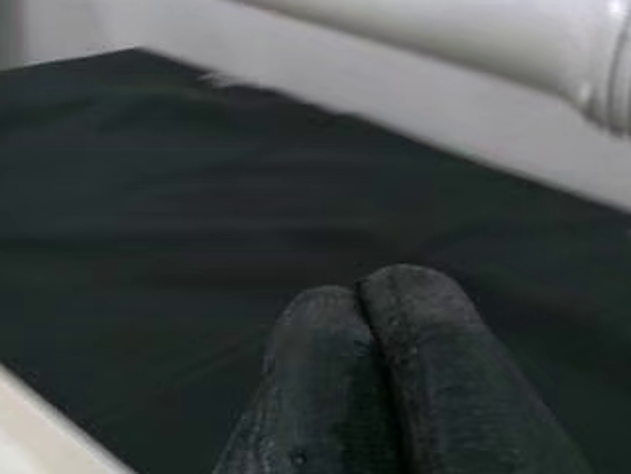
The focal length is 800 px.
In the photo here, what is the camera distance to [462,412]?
67 mm

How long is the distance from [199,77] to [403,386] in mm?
861

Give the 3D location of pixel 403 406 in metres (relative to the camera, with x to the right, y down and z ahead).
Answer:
(0.008, 0.015, 0.070)

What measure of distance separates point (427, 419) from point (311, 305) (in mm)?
27

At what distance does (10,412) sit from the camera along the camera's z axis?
1.070ft

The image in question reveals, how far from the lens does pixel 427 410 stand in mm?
68

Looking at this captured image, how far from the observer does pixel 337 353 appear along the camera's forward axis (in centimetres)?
7.6

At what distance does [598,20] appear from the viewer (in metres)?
0.211

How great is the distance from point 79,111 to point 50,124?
0.036 m

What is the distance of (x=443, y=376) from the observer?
0.071m

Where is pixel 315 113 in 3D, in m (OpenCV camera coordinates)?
(0.000, -0.129, 0.826)

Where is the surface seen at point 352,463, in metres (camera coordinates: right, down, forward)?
(0.003, 0.018, 0.063)

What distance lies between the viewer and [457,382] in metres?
0.071

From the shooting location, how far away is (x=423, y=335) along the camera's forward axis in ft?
0.255

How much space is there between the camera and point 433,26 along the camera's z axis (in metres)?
0.246
